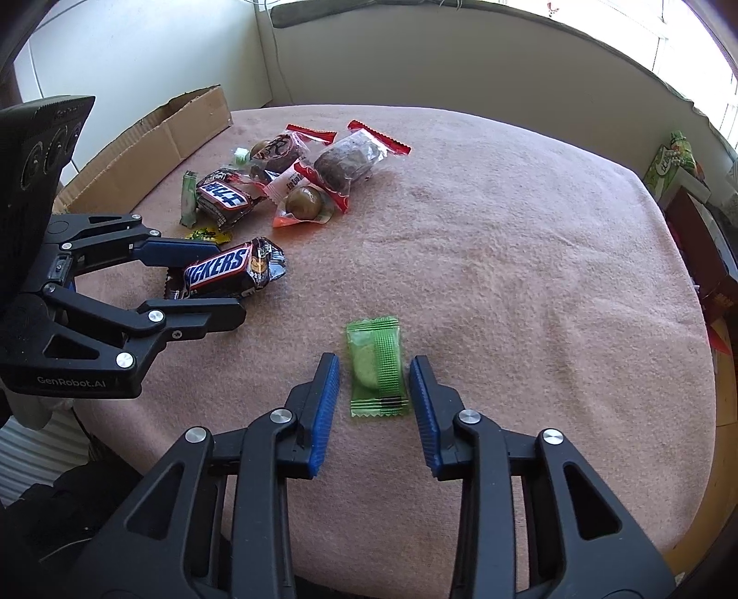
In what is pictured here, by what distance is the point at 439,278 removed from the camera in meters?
0.150

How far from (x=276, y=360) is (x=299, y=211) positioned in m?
0.101

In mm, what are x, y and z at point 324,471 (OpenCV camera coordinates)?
(-19, 74, 99)

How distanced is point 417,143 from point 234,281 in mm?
198

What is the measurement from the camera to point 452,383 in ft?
0.387

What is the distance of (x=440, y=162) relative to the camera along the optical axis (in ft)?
0.708

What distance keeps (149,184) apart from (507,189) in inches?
14.02

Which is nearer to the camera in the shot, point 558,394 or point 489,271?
point 558,394

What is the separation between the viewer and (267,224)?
18.7cm

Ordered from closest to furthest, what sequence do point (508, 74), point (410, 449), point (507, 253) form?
point (410, 449)
point (507, 253)
point (508, 74)

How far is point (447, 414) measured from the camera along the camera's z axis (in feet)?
0.255

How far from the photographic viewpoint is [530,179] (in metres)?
0.203

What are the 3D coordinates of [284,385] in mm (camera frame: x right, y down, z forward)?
(-40, 43, 121)

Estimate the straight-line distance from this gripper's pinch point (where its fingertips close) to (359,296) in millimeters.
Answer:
38

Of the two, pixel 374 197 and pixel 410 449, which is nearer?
pixel 410 449

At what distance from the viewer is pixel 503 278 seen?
0.147 m

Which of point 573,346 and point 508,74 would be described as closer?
point 573,346

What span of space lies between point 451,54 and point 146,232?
711 millimetres

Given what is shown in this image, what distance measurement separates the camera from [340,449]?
0.342 ft

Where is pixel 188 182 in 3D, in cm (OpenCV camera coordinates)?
(-14.5, -8.7, 18.1)

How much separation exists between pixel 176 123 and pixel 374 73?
1.829 ft

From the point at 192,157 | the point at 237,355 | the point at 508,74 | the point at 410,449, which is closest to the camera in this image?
the point at 410,449

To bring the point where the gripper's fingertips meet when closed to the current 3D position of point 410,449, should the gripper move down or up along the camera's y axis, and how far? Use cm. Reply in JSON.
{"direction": "down", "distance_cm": 2.9}

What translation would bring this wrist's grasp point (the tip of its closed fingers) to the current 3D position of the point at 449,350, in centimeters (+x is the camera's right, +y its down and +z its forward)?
(3.6, -0.9, -0.2)

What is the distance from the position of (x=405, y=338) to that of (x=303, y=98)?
82.5 centimetres

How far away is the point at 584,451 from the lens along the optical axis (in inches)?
3.59

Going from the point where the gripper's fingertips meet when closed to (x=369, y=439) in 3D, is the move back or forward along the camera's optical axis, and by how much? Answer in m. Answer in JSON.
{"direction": "back", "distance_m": 0.022}
